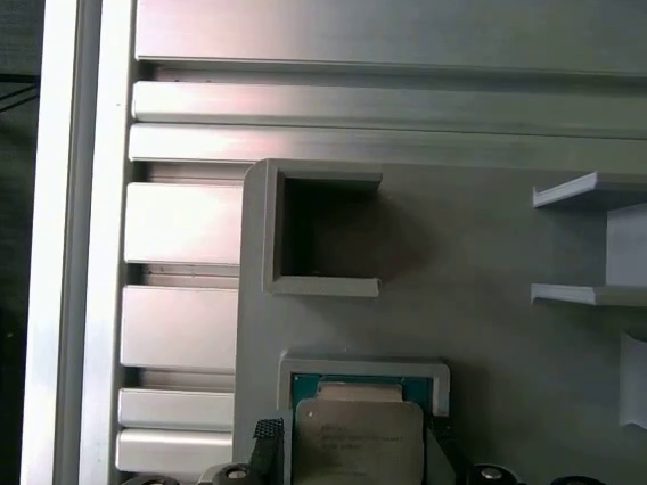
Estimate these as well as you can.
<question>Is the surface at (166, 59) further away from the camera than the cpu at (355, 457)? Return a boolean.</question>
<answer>True</answer>
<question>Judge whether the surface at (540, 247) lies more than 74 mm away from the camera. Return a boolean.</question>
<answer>True</answer>
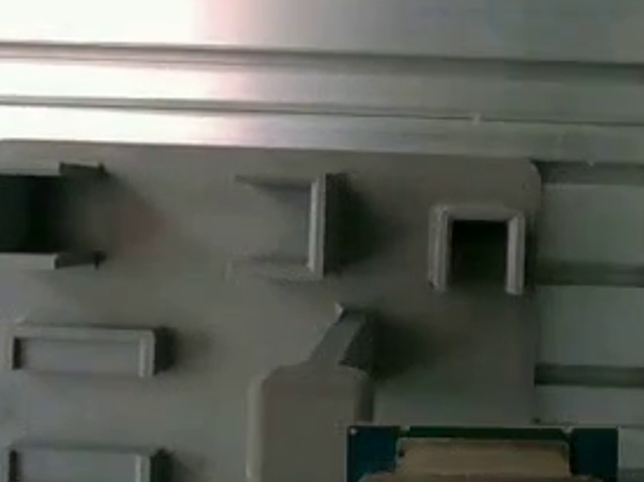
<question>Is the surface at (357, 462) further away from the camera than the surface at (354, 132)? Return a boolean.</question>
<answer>False</answer>
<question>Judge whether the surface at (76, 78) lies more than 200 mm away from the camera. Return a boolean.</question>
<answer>True</answer>
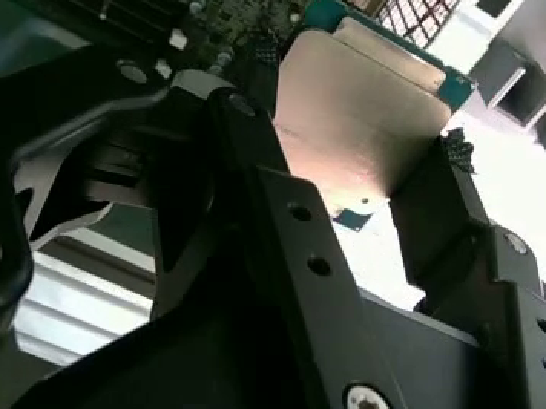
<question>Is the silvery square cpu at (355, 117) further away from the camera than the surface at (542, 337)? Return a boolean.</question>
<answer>True</answer>
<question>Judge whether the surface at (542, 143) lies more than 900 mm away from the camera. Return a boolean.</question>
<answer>False</answer>
